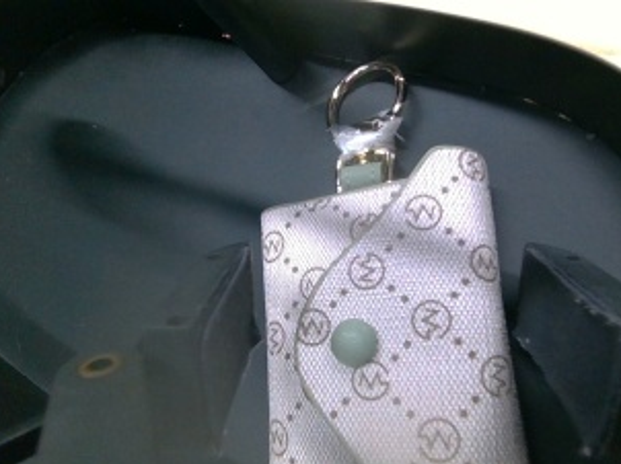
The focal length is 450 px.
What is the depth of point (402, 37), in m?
0.123
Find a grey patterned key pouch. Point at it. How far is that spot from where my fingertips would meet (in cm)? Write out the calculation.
Where the fingertips would meet: pixel (382, 272), depth ≈ 11.2 cm
Grey patterned key pouch: pixel (393, 413), depth ≈ 9.4 cm
Ahead = object depth − fingertip depth = 9.4 − 11.2 = -1.8 cm
Right of the fingertips ≈ 0.1 cm
Down from the fingertips ≈ 2.9 cm
Straight-line distance = √(ahead² + right² + down²) = √((-1.8)² + 0.1² + 2.9²) = 3.4 cm
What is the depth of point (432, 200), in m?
0.104
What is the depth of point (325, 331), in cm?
10.3
